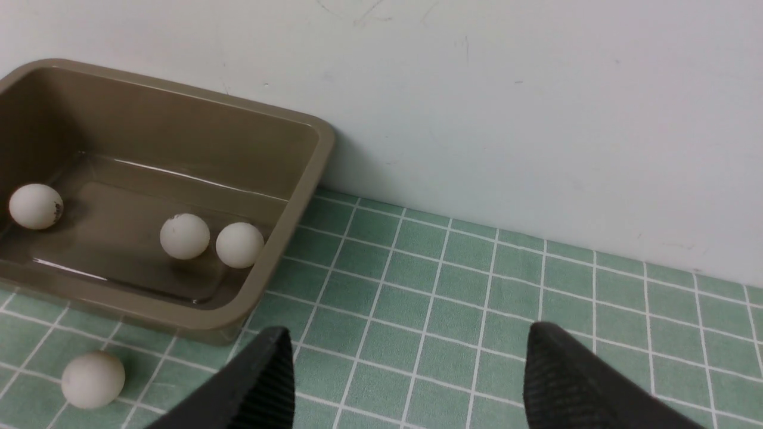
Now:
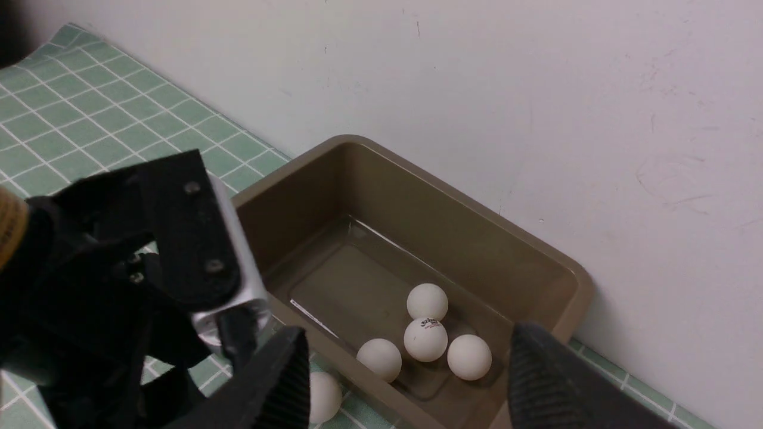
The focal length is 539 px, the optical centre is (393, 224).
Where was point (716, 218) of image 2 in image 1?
[400, 23]
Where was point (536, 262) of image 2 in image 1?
[277, 130]
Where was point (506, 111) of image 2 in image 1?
out of view
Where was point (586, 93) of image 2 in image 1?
out of view
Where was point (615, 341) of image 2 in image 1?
[382, 182]
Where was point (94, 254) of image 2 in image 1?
moved
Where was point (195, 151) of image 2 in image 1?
moved
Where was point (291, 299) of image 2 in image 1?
[32, 258]
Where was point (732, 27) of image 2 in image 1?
out of view
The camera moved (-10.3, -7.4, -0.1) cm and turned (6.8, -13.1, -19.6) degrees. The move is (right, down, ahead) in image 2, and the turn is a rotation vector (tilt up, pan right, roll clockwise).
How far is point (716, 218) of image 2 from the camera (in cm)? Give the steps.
Match in image 1: (400, 23)
Lens distortion: small
Without the rotation = (400, 23) rotated by (-6.8, 13.1, 19.6) degrees = (579, 120)
Shift in x = 579 - 716 = -137 px
Pixels from centre = 579 - 393 = 186 px
Depth = (focal length * move right - pixels from centre * move ahead) / shift = (539 * (-10.3) - 186 * (-0.1)) / (-137) = (-5551.7 - (-18.6)) / (-137) = -5533.1 / (-137) = 40.4 cm
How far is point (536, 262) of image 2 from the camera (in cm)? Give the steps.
Match in image 1: (277, 130)
Lens distortion: small
Without the rotation = (277, 130) rotated by (-6.8, 13.1, 19.6) degrees = (427, 183)
Shift in x = 427 - 536 = -109 px
Pixels from centre = 427 - 393 = 34 px
Depth = (focal length * move right - pixels from centre * move ahead) / shift = (539 * (-10.3) - 34 * (-0.1)) / (-109) = (-5551.7 - (-3.4)) / (-109) = -5548.3 / (-109) = 50.9 cm
